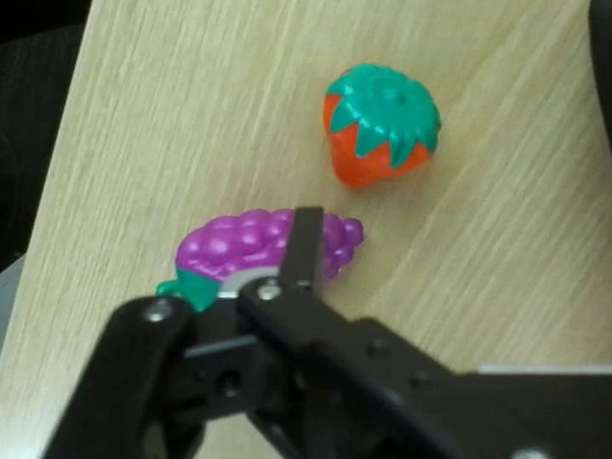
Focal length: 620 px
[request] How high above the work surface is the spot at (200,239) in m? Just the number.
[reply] 0.032
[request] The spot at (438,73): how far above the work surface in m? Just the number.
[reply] 0.000
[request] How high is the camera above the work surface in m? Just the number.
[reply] 0.246
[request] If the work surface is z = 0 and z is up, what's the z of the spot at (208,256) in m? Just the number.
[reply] 0.037
